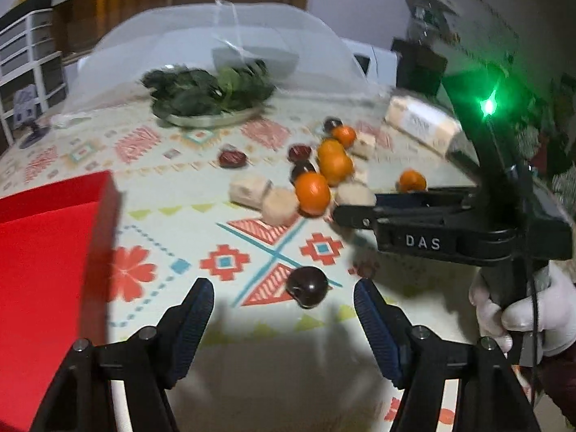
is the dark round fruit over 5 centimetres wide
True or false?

false

